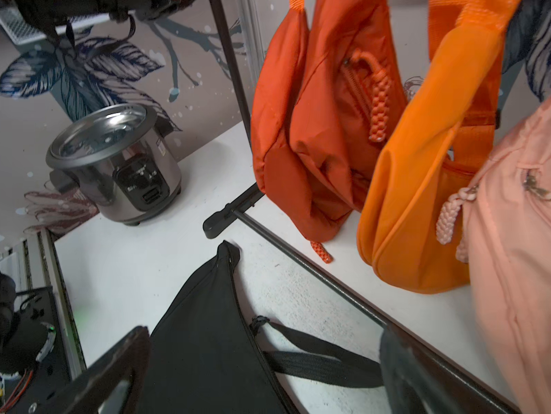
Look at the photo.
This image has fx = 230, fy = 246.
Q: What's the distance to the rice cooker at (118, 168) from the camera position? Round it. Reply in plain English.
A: 39 cm from the camera.
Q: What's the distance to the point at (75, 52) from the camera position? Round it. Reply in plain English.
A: 46 cm from the camera.
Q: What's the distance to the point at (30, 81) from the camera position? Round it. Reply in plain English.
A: 43 cm from the camera.
